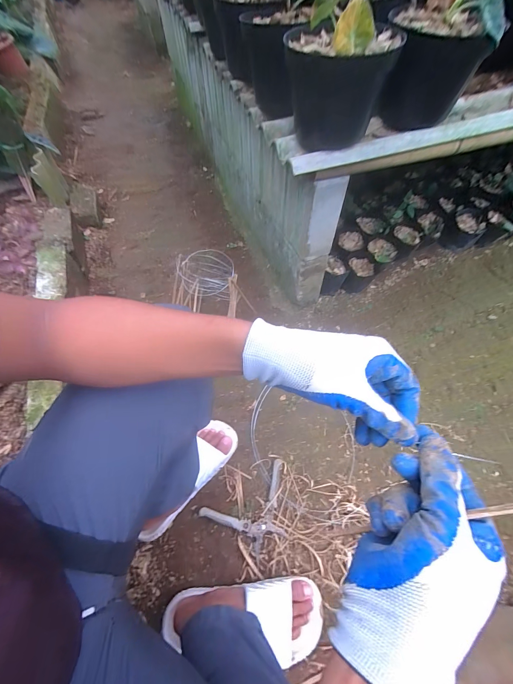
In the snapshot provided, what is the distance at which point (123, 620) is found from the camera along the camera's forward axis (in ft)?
1.13

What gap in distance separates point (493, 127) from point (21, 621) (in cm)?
89.5

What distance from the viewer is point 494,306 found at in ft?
2.75

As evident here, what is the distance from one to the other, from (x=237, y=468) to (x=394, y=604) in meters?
0.54

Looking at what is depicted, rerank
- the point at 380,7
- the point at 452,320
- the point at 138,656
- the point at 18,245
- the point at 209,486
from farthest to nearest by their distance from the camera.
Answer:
the point at 18,245 → the point at 452,320 → the point at 209,486 → the point at 380,7 → the point at 138,656

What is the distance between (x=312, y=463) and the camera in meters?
0.68

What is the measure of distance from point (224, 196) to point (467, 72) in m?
0.80

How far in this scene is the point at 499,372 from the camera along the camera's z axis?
0.74 m

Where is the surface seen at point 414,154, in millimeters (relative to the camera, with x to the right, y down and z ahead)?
(288, -341, 523)

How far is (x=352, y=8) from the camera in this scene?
0.36 metres

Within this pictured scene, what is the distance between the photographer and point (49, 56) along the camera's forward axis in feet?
5.30

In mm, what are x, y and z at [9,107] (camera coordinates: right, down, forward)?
(-733, -696, 852)

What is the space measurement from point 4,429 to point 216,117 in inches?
42.06

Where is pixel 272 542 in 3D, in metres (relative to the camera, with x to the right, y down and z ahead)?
(0.033, 0.419, 0.601)

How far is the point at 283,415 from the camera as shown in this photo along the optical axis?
2.388 feet

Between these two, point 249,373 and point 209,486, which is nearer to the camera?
point 249,373

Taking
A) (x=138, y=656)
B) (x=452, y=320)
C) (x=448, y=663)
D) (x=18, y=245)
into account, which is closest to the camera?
(x=448, y=663)

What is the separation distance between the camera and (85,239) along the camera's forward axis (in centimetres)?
104.2

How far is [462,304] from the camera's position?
84.8 centimetres

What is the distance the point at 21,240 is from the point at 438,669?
1269 millimetres

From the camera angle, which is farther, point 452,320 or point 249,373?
point 452,320

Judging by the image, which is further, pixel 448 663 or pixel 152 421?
pixel 152 421

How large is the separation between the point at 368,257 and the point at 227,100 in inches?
22.61
